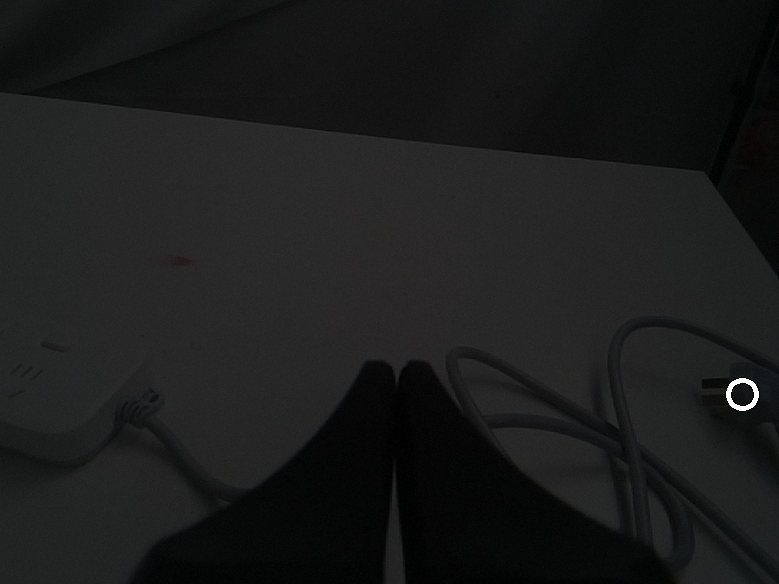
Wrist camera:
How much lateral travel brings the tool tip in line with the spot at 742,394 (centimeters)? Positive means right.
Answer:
20.5
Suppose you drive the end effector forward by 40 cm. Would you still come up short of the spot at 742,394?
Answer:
No
